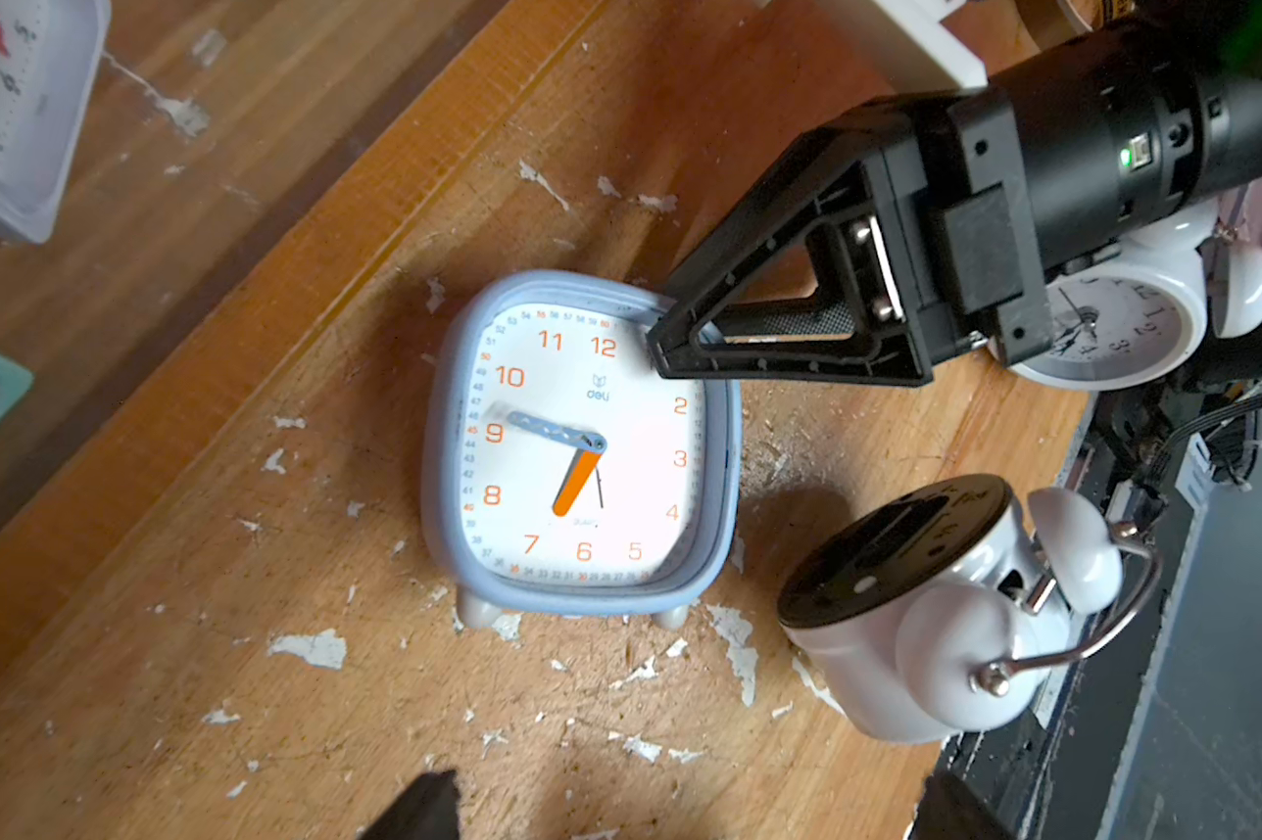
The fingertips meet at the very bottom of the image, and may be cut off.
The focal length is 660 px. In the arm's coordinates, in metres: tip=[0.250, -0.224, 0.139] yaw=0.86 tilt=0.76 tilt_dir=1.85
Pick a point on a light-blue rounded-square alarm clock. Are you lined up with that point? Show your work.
Light-blue rounded-square alarm clock: pixel (581, 466)
Going straight down, the gripper lands at: (493, 660)
Gap right in the image: about 0.015 m
Gap up in the image: about 0.054 m
Image right, in the arm's axes = (cos(yaw), sin(yaw)) = (cos(0.86), sin(0.86)) = (0.652, 0.758)
Image up, in the arm's axes = (-sin(yaw), cos(yaw)) = (-0.758, 0.652)
Move = gap right * image right + gap up * image up = 0.015 * (0.652, 0.758) + 0.054 * (-0.758, 0.652) = (-0.031, 0.047) m
Goal = tip + move = (0.250, -0.224) + (-0.031, 0.047) = (0.219, -0.177) m
Length of the move = sqrt((-0.031)^2 + 0.047^2) = 0.056 m
Lined up (within 0.02 m)? 0.056 >= 0.02, so no
